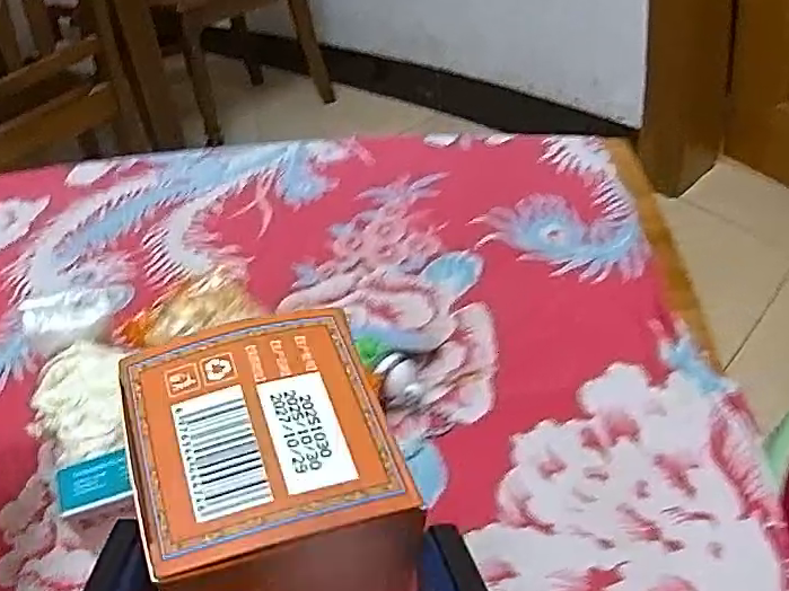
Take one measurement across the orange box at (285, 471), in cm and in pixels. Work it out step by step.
True span: about 4.2 cm
Edge pixels: (139, 514), (393, 440)
Span in pixels = sqrt((393 - 139)^2 + (514 - 440)^2) = 265 px
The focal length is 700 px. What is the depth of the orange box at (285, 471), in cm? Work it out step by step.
Distance from the camera = focal length * true span / span in pixels = 700 * 4.2 / 265 = 11.1 cm
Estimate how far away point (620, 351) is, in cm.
27.8
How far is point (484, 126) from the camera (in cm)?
161.6
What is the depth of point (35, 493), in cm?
27.8
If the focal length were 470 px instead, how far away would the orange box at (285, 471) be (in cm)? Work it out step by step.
Distance from the camera = focal length * true span / span in pixels = 470 * 4.2 / 265 = 7.4 cm
